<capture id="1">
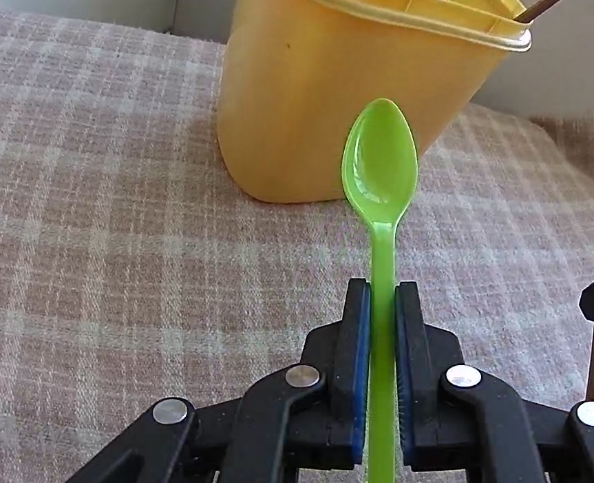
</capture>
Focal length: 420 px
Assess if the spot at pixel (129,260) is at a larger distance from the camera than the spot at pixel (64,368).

Yep

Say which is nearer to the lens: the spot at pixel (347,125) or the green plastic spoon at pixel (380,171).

The green plastic spoon at pixel (380,171)

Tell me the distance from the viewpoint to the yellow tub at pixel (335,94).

7.5 in

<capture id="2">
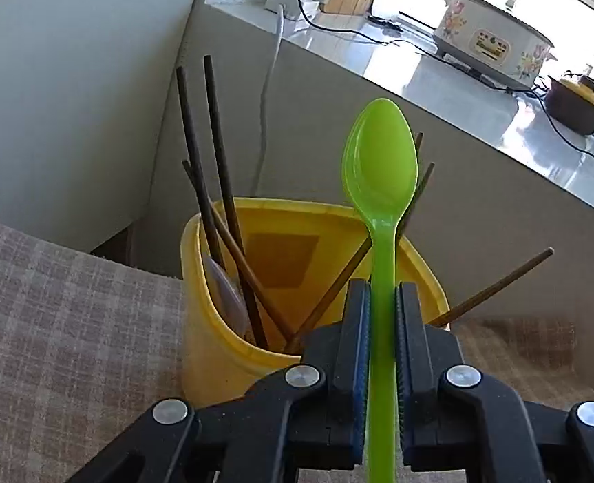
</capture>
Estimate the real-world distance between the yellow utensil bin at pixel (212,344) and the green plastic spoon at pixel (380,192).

4.1 in

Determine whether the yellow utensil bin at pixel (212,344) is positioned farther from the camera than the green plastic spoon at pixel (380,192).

Yep

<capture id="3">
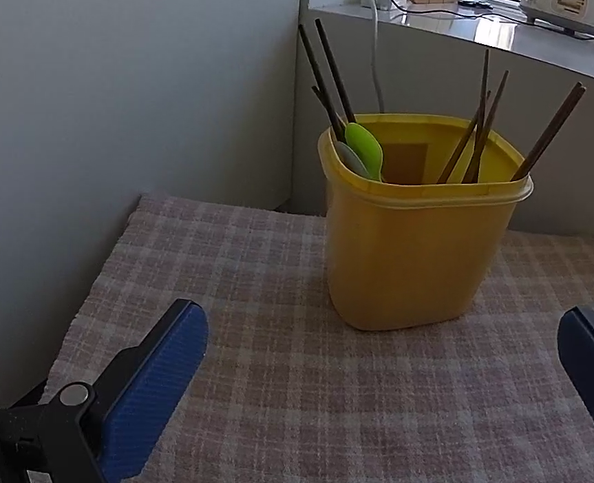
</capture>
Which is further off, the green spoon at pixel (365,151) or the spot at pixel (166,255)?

The spot at pixel (166,255)

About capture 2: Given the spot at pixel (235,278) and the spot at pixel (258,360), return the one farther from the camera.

The spot at pixel (235,278)

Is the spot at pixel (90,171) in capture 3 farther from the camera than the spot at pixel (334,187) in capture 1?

Yep

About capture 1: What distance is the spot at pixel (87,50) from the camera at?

11.1 in

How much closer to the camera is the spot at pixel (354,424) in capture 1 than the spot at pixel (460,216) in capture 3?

6.8 in

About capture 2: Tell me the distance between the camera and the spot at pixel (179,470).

2.5 in

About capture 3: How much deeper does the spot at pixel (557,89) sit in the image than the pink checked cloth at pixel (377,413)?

4.4 in

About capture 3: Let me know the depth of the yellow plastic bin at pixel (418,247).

10.4 in

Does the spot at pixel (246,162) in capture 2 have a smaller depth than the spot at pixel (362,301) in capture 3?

Nope

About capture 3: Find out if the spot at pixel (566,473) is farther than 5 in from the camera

Yep

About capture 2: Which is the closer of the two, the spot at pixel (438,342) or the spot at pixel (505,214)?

The spot at pixel (438,342)

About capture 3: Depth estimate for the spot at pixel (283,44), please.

21.2 in

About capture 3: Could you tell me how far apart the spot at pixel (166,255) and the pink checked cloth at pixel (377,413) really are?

9.3 in

